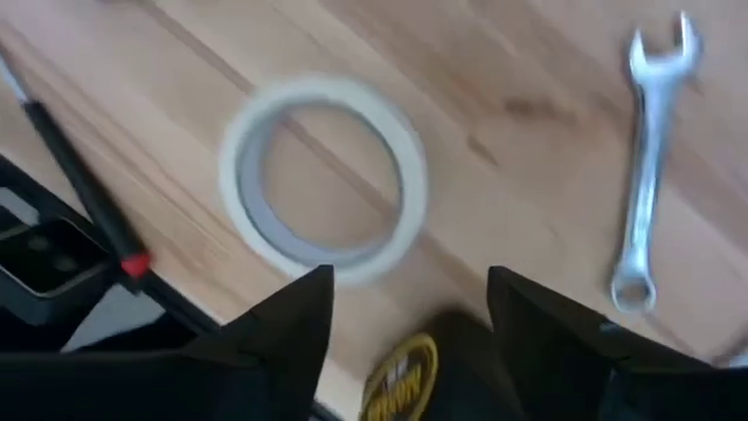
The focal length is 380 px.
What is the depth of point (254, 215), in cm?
19.0
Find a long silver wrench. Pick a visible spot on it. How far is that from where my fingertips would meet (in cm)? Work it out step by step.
Where the fingertips would meet: at (412, 277), depth: about 10.9 cm
Long silver wrench: at (651, 164), depth: about 15.4 cm
Forward = object depth - fingertip depth = 15.4 - 10.9 = 4.5 cm
Right of the fingertips: about 10.3 cm
Down from the fingertips: about -3.9 cm
Distance = sqrt(forward^2 + right^2 + down^2) = sqrt(4.5^2 + 10.3^2 + (-3.9)^2) = 11.9 cm
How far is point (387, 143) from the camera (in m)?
0.161
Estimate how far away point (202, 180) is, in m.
0.206
